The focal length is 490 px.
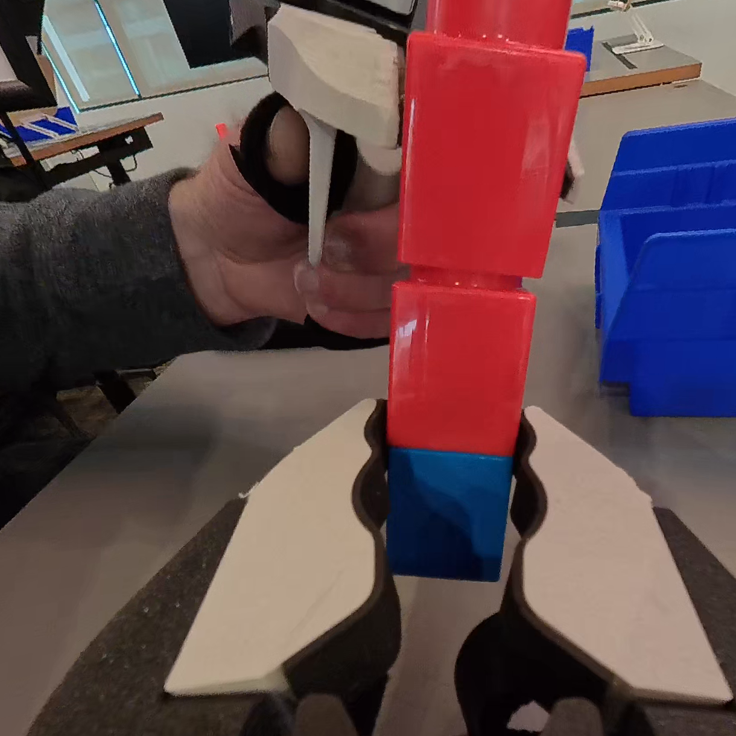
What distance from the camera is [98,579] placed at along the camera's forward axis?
0.824 feet

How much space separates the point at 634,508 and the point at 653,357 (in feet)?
0.56

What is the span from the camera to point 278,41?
0.13 m

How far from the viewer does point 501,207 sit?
97mm

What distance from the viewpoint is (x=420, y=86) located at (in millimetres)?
95

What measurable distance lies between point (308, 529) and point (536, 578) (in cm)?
4.0

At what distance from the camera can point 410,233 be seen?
0.10 m

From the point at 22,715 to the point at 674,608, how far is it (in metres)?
0.25

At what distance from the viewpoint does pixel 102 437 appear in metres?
0.37

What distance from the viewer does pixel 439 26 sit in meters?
0.10

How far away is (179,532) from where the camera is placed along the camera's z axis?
0.27 metres

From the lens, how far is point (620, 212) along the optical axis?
372 millimetres

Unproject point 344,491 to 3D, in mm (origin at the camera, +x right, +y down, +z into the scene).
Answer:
(-4, 24, 93)

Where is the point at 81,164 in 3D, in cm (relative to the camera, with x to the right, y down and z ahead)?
(-128.5, -89.7, 272.3)

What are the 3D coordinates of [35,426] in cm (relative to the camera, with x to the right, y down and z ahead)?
(-119.0, 24.5, 200.1)

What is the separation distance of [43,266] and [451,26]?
0.27 meters
